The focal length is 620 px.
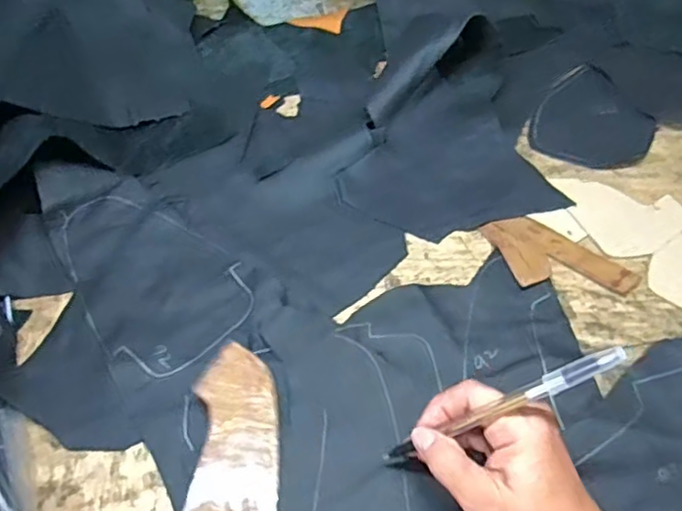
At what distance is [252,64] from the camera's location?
613 mm

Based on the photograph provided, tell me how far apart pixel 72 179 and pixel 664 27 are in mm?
573

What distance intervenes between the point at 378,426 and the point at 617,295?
202 mm

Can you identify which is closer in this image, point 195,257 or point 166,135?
point 195,257

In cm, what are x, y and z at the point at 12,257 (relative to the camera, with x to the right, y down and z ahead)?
(-24.8, 0.2, 47.3)

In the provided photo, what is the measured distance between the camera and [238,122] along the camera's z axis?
1.850 feet

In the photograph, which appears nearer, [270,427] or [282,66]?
[270,427]

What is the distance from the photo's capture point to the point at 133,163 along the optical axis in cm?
52.2

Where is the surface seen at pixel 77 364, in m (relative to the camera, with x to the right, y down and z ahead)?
(-0.183, 0.075, 0.436)

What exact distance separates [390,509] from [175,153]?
0.338 metres

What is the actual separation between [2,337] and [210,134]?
0.770ft

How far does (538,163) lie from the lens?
531 mm

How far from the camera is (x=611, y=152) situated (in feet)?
1.766

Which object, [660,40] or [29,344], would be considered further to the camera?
[660,40]

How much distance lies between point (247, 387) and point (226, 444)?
37mm

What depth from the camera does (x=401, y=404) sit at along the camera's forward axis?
0.408m

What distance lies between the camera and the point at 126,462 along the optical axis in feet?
1.298

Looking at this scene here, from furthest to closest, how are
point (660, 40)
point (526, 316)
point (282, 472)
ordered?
point (660, 40) → point (526, 316) → point (282, 472)

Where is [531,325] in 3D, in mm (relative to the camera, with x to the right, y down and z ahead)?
(134, 49, 438)

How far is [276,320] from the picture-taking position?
1.463 ft

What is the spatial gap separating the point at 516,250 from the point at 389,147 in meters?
0.142

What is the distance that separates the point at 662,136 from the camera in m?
0.546

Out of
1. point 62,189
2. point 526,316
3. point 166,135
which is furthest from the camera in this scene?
point 166,135
